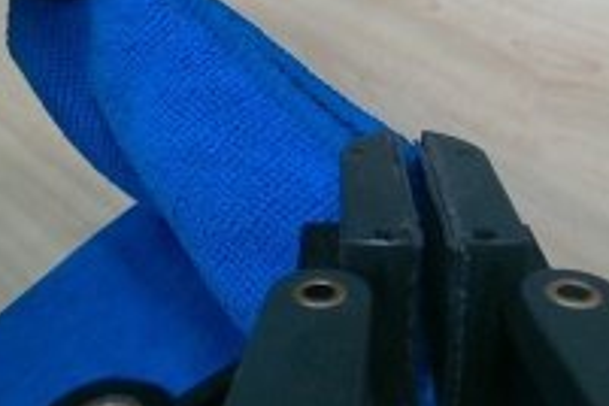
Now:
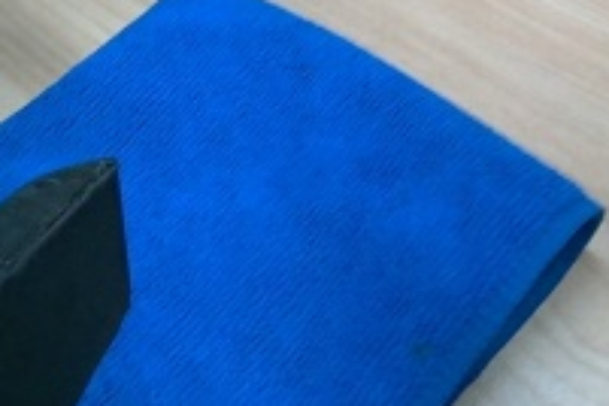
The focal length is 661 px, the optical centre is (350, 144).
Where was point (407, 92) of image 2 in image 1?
hidden
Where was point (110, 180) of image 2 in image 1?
on the gripper
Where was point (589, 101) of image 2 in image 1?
hidden
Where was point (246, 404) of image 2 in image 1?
out of view
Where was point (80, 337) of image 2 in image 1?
on the gripper
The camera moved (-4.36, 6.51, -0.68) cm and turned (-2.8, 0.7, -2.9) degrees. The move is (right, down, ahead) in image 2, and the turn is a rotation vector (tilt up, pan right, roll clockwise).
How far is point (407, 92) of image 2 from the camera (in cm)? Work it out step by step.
In image 1: hidden, so can't triangulate
Depth ≈ 18.0 cm
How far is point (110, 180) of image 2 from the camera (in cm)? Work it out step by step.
In image 1: it moves with the camera, so can't triangulate
Depth ≈ 8.4 cm
